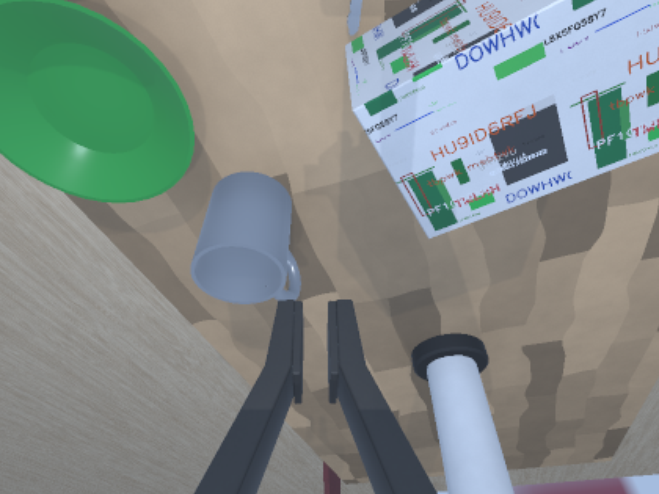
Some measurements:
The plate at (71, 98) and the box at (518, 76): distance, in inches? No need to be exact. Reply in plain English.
I get 11 inches.
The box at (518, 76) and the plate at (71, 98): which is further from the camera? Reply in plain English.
The plate.
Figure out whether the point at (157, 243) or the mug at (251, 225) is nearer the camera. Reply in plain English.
Looks like the mug at (251, 225).
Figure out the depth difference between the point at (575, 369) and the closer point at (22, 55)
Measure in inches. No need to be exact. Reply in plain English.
The point at (575, 369) sits 12 inches further back.
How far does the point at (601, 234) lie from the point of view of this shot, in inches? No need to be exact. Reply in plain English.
15 inches from the camera.
